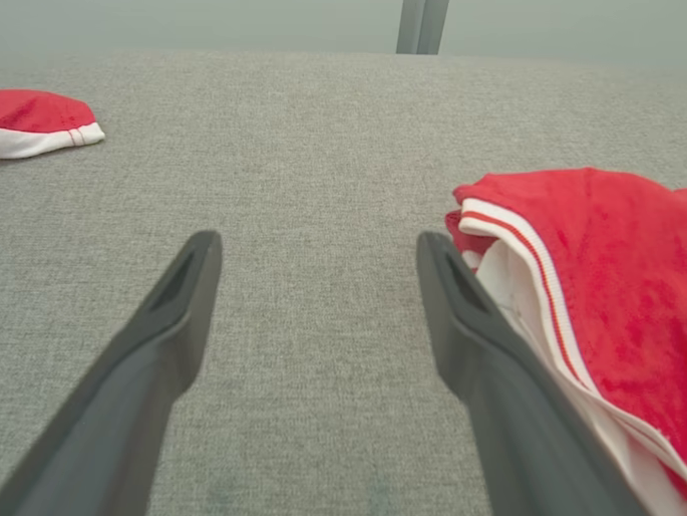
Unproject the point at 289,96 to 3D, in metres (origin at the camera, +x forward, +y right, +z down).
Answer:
(0.313, -0.035, -0.106)

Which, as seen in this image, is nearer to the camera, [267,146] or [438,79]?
[267,146]

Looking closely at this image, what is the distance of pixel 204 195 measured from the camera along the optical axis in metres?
0.232

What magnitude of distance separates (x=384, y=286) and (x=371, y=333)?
0.078ft

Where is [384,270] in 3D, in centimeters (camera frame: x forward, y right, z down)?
(21.0, 1.7, 0.5)

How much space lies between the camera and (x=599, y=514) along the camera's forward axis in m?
0.062

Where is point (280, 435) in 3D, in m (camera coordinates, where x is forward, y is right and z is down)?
(0.160, -0.020, 0.056)

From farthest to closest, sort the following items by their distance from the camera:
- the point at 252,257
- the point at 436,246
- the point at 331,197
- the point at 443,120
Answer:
1. the point at 443,120
2. the point at 331,197
3. the point at 252,257
4. the point at 436,246

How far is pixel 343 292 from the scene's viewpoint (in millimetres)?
199

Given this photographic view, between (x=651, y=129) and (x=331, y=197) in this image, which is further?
(x=651, y=129)

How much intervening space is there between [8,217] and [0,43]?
55.0 centimetres

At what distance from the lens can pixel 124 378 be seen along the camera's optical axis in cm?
7.1

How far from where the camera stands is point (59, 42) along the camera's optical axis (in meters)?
0.599

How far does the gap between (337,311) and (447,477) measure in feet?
0.222

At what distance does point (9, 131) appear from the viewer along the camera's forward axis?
0.230 m

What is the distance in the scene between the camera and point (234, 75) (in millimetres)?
333

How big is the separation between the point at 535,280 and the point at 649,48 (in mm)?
741

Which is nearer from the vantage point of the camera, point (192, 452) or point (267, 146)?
point (192, 452)

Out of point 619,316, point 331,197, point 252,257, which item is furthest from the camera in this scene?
point 331,197

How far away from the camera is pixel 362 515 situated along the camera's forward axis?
148 millimetres

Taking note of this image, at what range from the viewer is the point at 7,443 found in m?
0.147

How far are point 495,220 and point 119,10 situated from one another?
0.613m
